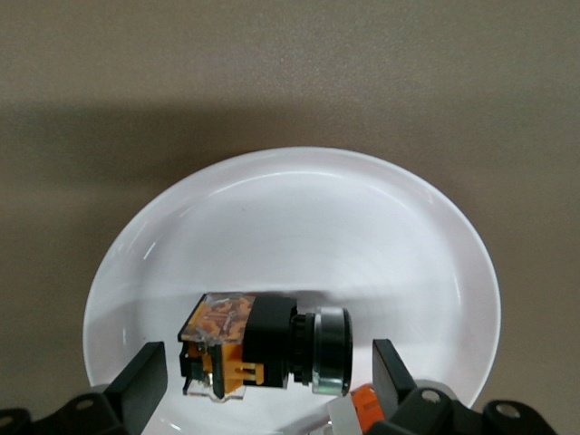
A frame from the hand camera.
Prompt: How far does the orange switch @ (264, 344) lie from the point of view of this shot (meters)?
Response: Roughly 0.132 m from the viewpoint.

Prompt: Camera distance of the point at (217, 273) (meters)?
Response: The point at (217, 273) sits about 0.158 m away.

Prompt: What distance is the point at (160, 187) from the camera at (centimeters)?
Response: That's 14.8 cm.

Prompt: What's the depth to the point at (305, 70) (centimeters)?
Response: Roughly 13.8 cm from the viewpoint.

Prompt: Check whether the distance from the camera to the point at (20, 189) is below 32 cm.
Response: yes

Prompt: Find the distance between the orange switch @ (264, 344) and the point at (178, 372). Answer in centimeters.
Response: Looks like 6.6 cm.

